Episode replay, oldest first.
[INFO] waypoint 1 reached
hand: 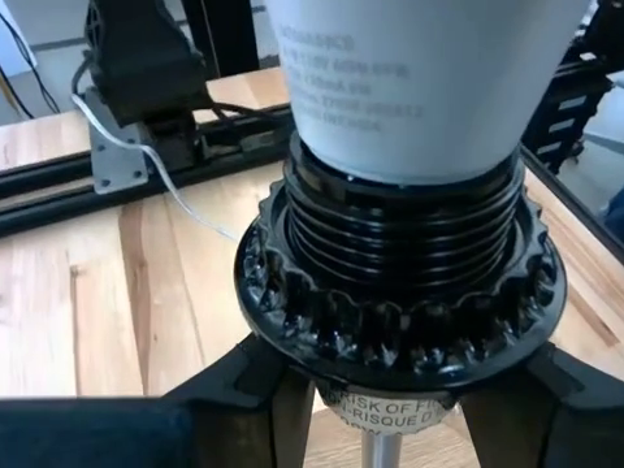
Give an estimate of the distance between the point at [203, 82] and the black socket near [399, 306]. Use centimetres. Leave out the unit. 34.7
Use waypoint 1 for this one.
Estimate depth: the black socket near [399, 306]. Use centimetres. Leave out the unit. 6.3
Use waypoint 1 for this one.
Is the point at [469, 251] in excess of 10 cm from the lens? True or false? False.
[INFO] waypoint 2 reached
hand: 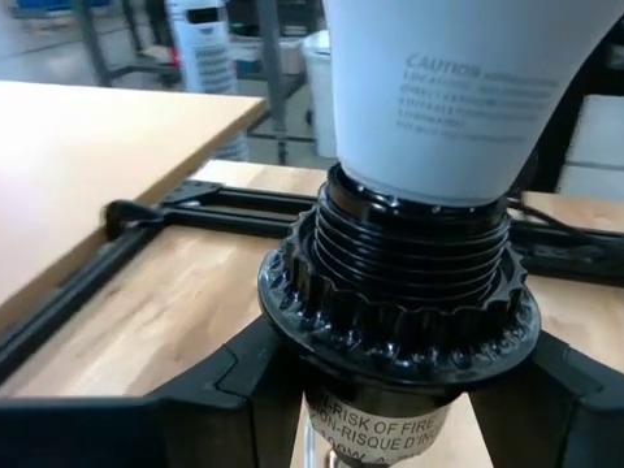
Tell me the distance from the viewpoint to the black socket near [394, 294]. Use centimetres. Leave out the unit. 6.7
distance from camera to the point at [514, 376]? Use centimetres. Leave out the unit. 7.2
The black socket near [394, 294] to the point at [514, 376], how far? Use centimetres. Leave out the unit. 2.8
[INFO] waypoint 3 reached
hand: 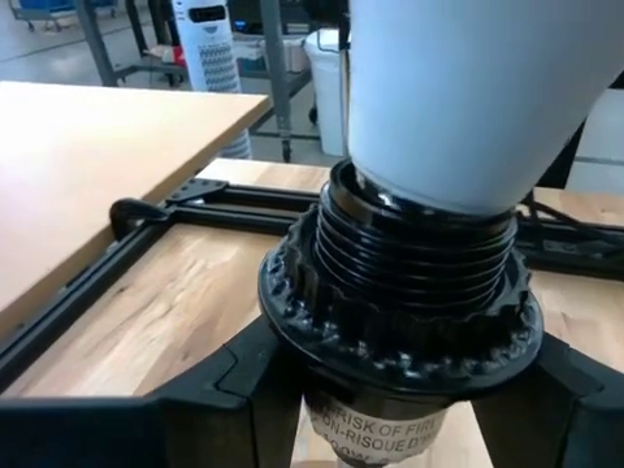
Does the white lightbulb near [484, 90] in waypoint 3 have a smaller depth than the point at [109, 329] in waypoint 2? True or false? True.
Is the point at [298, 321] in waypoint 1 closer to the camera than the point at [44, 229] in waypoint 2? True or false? True.
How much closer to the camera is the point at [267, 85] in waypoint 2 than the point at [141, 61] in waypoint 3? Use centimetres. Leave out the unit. 50.9
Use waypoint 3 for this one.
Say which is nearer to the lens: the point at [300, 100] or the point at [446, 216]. point at [446, 216]
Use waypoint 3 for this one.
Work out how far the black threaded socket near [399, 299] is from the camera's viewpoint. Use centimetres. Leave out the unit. 6.6
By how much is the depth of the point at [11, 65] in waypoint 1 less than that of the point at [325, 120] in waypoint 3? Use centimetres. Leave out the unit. 45.9
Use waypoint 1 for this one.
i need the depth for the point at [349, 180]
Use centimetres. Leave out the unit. 6.2
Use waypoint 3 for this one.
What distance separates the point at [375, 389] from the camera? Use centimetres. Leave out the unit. 6.5
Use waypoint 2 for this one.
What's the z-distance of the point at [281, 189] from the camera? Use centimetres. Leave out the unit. 59.8
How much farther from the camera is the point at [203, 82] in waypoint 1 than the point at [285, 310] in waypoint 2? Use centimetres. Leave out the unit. 28.7
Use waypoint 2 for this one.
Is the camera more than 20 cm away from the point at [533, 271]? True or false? True.
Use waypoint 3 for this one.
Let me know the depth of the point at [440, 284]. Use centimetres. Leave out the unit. 6.5
